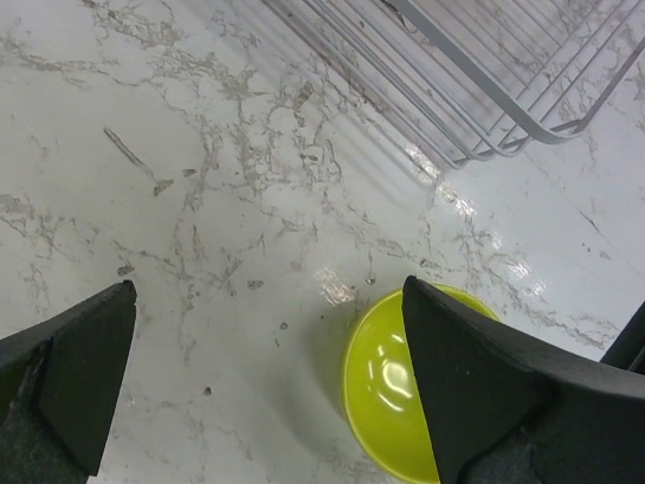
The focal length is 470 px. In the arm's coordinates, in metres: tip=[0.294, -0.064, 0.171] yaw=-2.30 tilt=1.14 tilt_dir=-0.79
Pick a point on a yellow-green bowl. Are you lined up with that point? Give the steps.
Yellow-green bowl: pixel (380, 394)
Spot straight below the gripper: (238, 324)
Error right in the image ≈ 0.087 m
Error up in the image ≈ -0.044 m
Image right, in the arm's axes = (cos(yaw), sin(yaw)) = (cos(-2.30), sin(-2.30)) = (-0.666, -0.746)
Image up, in the arm's axes = (-sin(yaw), cos(yaw)) = (0.746, -0.666)
Move = error right × image right + error up × image up = 0.087 × (-0.666, -0.746) + (-0.044) × (0.746, -0.666) = (-0.091, -0.036) m
Goal = tip + move = (0.294, -0.064) + (-0.091, -0.036) = (0.203, -0.100) m
Distance to move = √((-0.091)² + (-0.036)²) = 0.098 m
Lined up (within 0.02 m)? 0.098 ≥ 0.02, so no
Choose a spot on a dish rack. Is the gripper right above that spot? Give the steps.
Dish rack: pixel (483, 57)
Spot straight below the gripper: (238, 324)
Error right in the image ≈ 0.204 m
Error up in the image ≈ 0.222 m
Image right, in the arm's axes = (cos(yaw), sin(yaw)) = (cos(-2.30), sin(-2.30)) = (-0.666, -0.746)
Image up, in the arm's axes = (-sin(yaw), cos(yaw)) = (0.746, -0.666)
Move = error right × image right + error up × image up = 0.204 × (-0.666, -0.746) + 0.222 × (0.746, -0.666) = (0.030, -0.300) m
Goal = tip + move = (0.294, -0.064) + (0.030, -0.300) = (0.324, -0.364) m
Distance to move = √(0.030² + (-0.300)²) = 0.301 m
Lined up (within 0.02 m)? 0.301 ≥ 0.02, so no
